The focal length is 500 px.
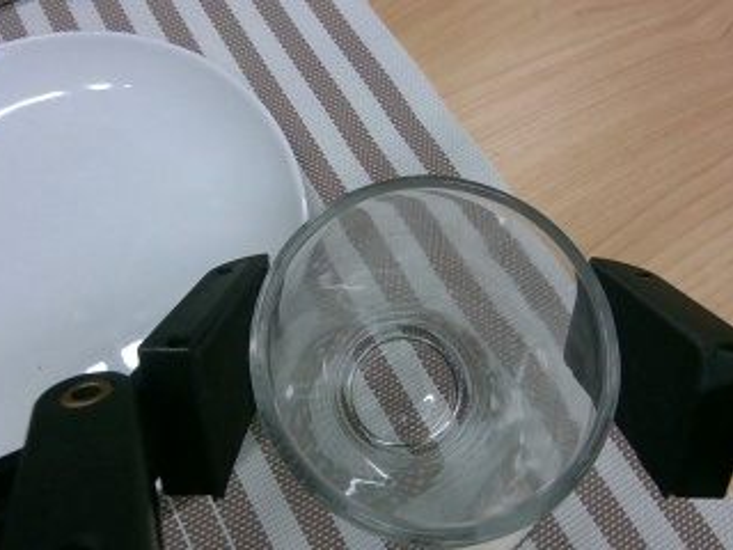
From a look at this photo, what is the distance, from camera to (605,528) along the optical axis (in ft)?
0.566

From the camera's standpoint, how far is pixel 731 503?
0.570 ft

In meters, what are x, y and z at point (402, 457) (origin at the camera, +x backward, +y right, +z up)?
(-0.169, 0.012, -0.062)

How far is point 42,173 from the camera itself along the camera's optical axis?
8.61 inches

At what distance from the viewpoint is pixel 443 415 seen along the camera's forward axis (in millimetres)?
176

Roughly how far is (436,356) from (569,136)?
0.120 meters

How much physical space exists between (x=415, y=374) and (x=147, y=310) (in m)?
0.108

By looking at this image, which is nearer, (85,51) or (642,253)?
(642,253)

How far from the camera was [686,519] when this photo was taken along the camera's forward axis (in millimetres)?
173

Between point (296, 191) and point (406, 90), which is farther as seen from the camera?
point (406, 90)

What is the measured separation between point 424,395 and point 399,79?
0.477 feet

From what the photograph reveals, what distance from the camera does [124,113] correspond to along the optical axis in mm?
224

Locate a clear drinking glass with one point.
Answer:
[399, 395]

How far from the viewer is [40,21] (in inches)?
9.89

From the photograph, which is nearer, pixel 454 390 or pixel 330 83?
pixel 454 390

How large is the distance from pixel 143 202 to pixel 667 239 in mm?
222

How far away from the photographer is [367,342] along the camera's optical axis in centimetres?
18.0

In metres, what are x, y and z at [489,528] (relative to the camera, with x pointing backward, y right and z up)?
(-0.066, 0.016, -0.034)
